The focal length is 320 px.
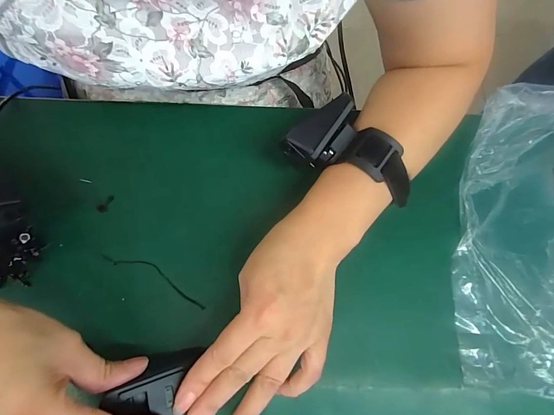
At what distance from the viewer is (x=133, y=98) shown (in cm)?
31.8

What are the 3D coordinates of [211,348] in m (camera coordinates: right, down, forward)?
(-0.042, 0.092, 0.205)

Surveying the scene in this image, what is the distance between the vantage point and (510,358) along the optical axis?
9.56 inches

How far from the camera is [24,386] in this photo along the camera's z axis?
0.494 ft

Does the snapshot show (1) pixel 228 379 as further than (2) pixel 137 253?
No

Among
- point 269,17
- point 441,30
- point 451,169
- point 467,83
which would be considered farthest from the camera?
point 451,169

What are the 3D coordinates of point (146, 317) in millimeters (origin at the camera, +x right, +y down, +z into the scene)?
(-104, 88, 251)

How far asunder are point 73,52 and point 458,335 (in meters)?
0.35

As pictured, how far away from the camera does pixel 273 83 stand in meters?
0.34

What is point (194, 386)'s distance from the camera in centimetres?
20.5

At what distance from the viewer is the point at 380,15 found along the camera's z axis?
0.25 meters

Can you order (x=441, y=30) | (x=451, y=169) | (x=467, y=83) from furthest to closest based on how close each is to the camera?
1. (x=451, y=169)
2. (x=467, y=83)
3. (x=441, y=30)

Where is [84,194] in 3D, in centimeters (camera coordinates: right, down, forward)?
(-17.2, -1.2, 28.3)

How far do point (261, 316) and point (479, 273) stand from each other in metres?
0.20

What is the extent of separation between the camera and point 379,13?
0.25m

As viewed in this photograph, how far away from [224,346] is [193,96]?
9.13 inches

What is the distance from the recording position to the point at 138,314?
0.25 metres

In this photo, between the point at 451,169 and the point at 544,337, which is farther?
the point at 451,169

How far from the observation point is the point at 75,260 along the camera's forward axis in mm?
265

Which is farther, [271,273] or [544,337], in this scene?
[544,337]

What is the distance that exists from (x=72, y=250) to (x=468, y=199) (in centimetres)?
34.5

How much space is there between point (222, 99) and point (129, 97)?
94 mm

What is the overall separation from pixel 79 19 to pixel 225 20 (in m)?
0.09
